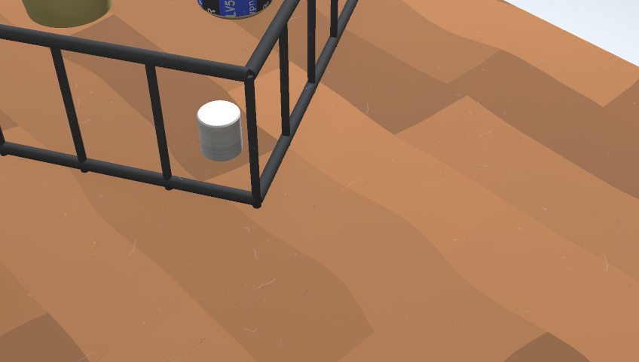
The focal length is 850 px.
Input: The surface at x=165, y=180 is how far from the surface at x=186, y=112?
Output: 67 millimeters
Input: From this vantage point, how far off is the surface at x=407, y=303?
Output: 404 millimeters
Input: distance camera the cylinder located at x=220, y=130
Output: 460 millimeters
Input: I want to know how far the surface at x=92, y=41 is from the camera.
Output: 406 millimeters
Input: What distance is there between the cylinder located at x=220, y=130 and the surface at x=153, y=60?
Output: 72 millimeters
Input: So how far away from us is the surface at x=186, y=112 in this picture?
Output: 508 millimeters
